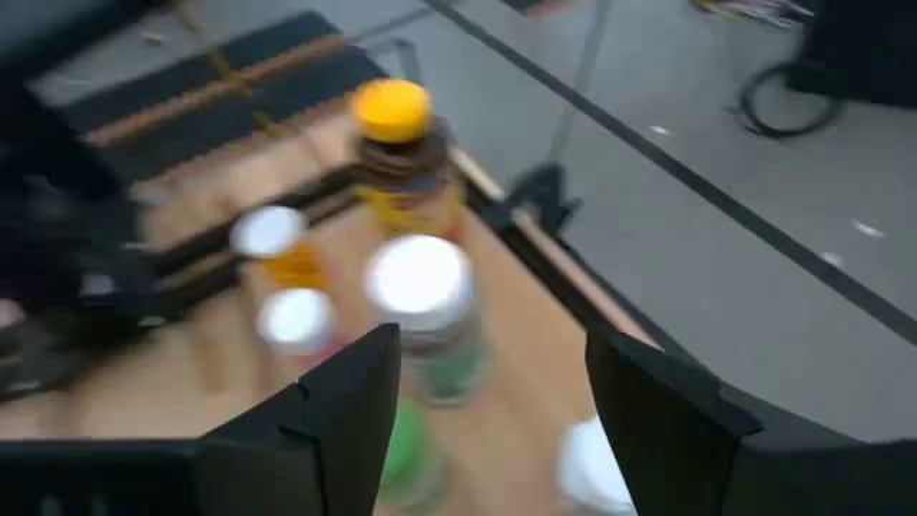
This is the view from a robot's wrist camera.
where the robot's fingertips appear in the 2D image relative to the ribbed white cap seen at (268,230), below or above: below
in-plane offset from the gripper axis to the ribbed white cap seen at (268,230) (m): left 0.15 and down 0.04
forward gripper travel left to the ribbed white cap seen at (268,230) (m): 0.23
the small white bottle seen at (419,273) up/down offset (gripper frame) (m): down 0.03
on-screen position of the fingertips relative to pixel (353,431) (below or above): above
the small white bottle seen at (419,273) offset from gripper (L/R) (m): left 0.03
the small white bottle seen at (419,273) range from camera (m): 0.24
